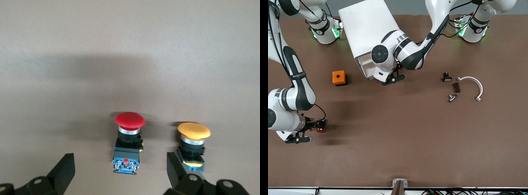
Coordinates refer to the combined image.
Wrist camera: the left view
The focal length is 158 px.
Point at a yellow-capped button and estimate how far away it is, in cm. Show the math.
Location: (194, 131)
Opposite edges: (178, 128), (210, 134)
Size in pixels = √((210 − 178)² + (134 − 128)²) = 33 px
Physical size ≈ 3.8 cm
Distance = focal length × physical size / size in pixels = 158 × 3.8 / 33 = 18.2 cm
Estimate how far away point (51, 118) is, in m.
0.228
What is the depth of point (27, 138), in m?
0.236
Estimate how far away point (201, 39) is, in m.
0.193
